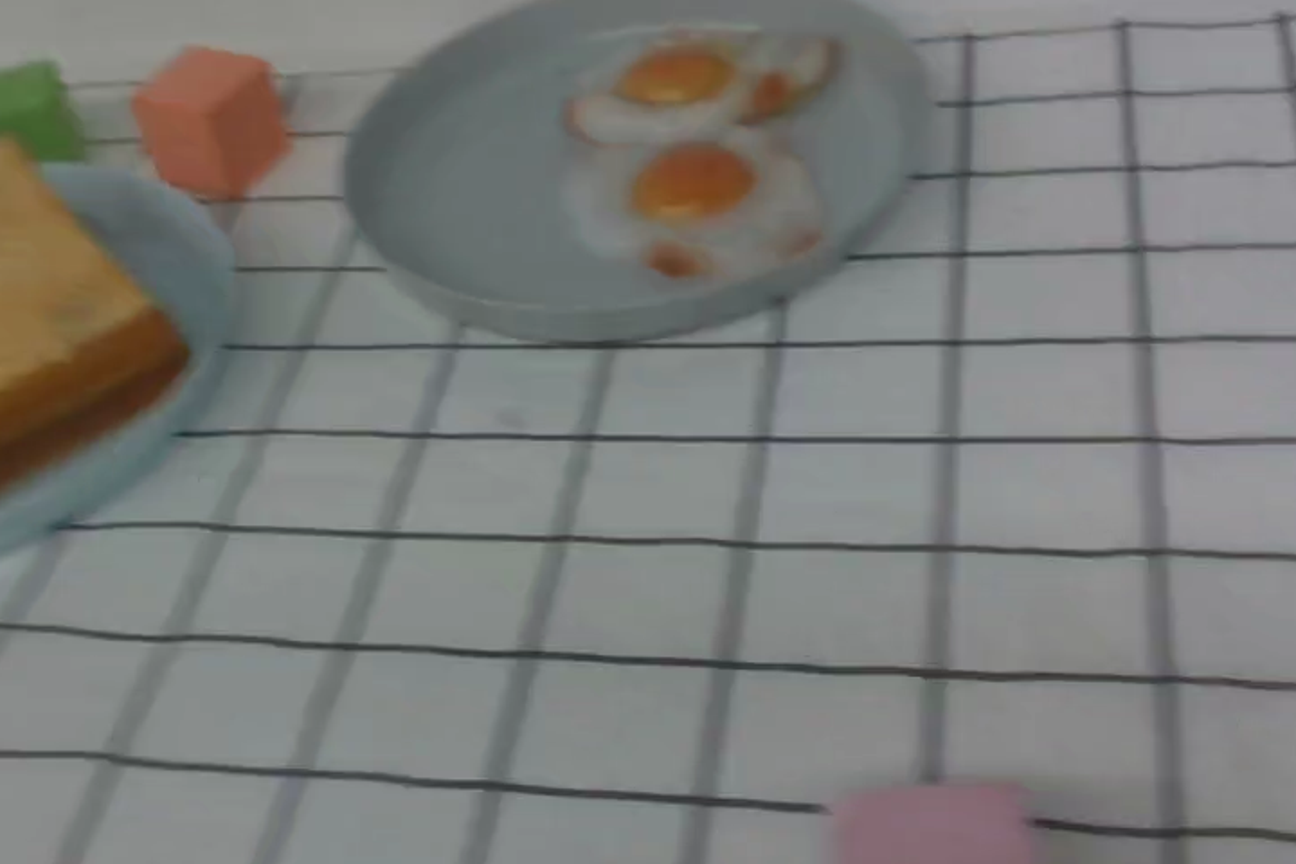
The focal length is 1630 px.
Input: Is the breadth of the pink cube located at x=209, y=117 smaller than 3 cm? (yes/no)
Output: No
